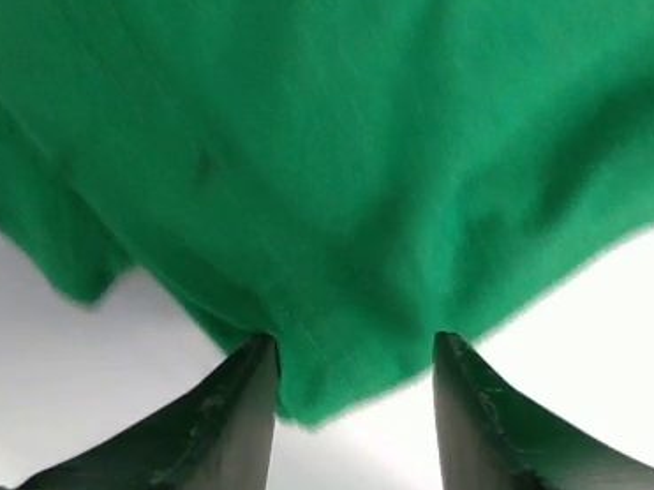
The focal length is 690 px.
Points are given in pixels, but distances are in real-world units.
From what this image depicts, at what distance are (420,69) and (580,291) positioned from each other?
9.0 cm

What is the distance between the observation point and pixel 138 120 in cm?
11.3

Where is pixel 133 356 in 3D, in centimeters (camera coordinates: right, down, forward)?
(-4.5, 2.6, 16.3)

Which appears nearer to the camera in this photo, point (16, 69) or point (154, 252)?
point (16, 69)

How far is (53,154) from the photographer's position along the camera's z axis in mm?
112

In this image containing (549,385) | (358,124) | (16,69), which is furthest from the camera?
(549,385)

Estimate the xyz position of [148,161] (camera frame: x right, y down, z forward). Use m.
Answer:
(-0.030, -0.014, 0.118)

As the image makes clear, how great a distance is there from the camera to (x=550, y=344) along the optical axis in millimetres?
191

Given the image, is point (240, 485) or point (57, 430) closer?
point (240, 485)

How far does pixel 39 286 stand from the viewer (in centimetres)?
14.5

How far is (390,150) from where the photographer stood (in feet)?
0.42

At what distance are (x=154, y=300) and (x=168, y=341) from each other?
0.01 meters

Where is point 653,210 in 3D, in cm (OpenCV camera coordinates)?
(7.1, -0.8, 14.7)

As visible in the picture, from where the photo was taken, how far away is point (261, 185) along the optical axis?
128mm

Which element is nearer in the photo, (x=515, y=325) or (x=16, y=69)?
(x=16, y=69)

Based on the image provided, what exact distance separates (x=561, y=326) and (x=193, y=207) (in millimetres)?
111

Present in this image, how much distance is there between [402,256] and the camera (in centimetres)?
14.0

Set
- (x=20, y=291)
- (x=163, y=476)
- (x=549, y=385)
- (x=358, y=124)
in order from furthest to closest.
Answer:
1. (x=549, y=385)
2. (x=20, y=291)
3. (x=358, y=124)
4. (x=163, y=476)

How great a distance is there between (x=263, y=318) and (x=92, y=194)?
0.04 meters

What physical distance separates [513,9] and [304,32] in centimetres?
3.6

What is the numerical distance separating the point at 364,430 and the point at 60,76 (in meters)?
0.14

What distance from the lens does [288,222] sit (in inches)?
5.24

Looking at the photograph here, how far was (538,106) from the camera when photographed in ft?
0.43
